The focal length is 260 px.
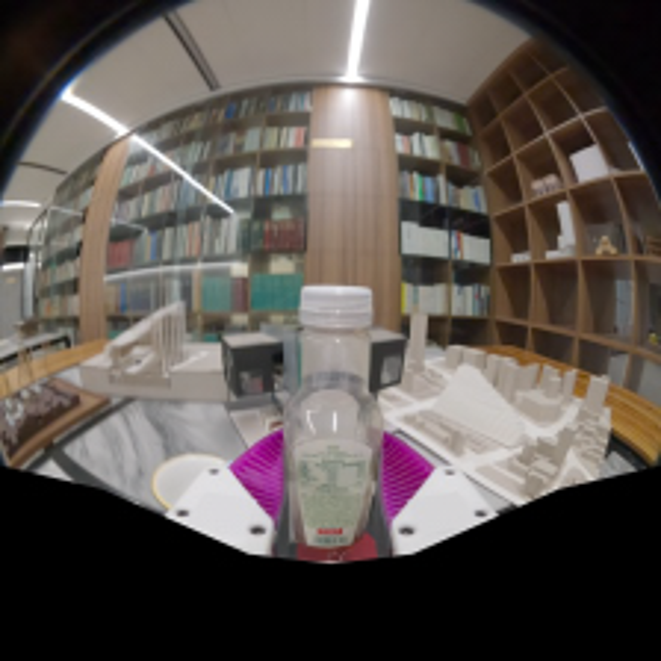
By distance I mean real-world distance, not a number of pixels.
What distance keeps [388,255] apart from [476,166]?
1.422 m

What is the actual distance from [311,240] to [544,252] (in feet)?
6.326

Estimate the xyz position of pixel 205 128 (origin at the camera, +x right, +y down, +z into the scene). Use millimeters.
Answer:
(-1280, -2047, 1739)

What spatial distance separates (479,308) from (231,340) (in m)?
2.276

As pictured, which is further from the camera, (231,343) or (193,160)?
(193,160)

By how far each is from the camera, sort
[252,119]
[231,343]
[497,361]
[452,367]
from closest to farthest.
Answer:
[231,343] → [497,361] → [452,367] → [252,119]

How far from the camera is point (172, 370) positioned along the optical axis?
1.857 feet

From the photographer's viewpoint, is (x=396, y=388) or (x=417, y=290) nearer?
(x=396, y=388)

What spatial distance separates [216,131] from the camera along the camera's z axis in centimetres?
175.8

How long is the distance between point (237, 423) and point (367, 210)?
6.248ft

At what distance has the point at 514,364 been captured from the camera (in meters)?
0.579

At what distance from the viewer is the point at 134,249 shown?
1.903 metres

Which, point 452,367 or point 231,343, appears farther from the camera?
point 452,367

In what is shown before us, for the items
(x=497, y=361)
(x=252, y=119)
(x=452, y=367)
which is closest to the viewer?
(x=497, y=361)

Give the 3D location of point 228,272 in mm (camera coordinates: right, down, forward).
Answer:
(-858, -476, 2015)

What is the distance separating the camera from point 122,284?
6.375 ft

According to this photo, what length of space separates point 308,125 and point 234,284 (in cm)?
165.4

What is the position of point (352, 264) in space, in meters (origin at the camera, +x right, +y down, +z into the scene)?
(0.170, -0.515, 1.980)

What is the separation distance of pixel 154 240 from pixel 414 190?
2409mm

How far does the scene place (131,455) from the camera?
0.309m

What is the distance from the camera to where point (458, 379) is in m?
0.565

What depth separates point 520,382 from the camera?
60.8 cm

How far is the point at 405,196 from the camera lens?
1910 mm
